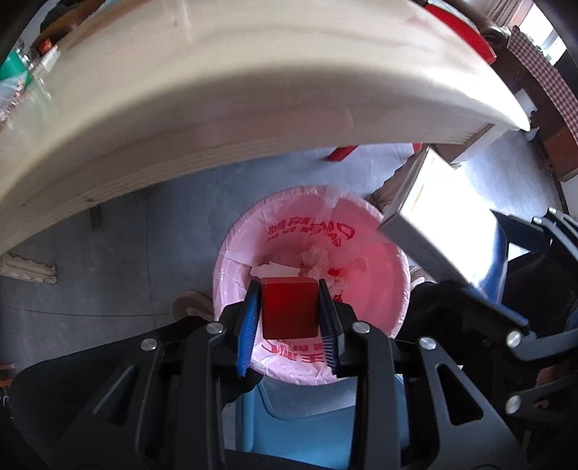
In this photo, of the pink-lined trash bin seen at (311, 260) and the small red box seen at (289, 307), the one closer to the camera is the small red box.
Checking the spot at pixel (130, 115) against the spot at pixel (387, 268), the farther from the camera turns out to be the spot at pixel (387, 268).
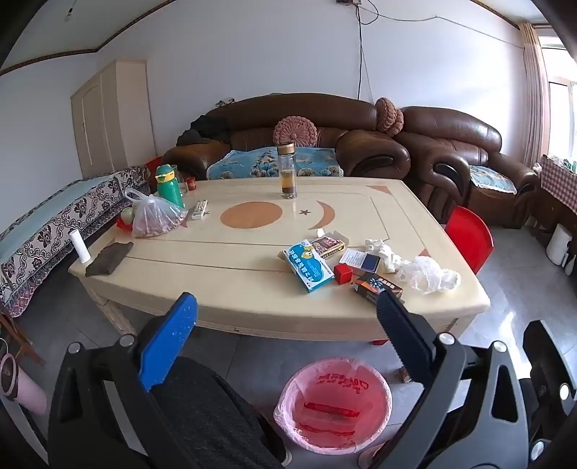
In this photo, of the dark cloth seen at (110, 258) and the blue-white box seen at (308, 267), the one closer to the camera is the blue-white box.
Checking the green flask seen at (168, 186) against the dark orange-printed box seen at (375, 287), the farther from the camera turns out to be the green flask.
